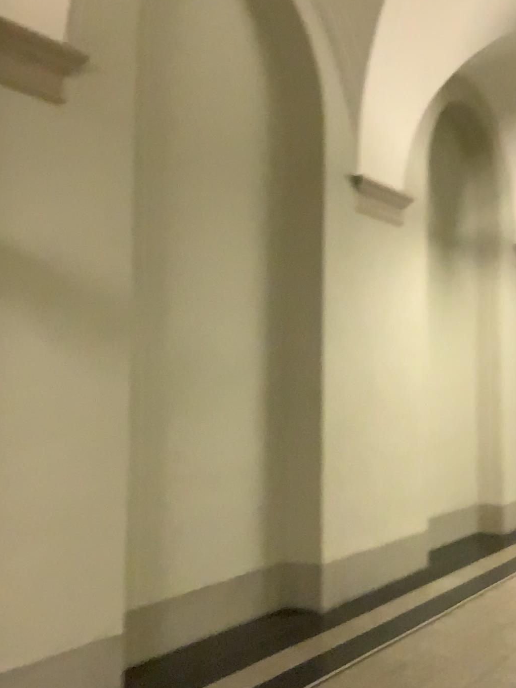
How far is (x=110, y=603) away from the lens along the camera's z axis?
3957mm

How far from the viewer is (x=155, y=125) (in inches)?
186

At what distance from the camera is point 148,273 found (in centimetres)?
466

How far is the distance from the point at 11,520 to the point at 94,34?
7.55 feet

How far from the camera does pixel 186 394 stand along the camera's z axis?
4.85 metres

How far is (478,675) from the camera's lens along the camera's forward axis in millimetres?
4273

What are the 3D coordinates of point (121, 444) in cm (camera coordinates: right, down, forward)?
(-67, 50, 408)

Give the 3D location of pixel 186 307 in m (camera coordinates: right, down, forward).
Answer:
(-0.42, -0.22, 4.85)

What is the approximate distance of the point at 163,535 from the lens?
467 cm

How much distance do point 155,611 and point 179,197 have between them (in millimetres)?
2365

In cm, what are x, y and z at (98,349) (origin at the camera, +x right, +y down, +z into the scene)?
(-77, 2, 395)

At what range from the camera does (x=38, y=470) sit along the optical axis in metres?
3.64

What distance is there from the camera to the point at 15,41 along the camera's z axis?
353 cm

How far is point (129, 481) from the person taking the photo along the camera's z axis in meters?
4.45
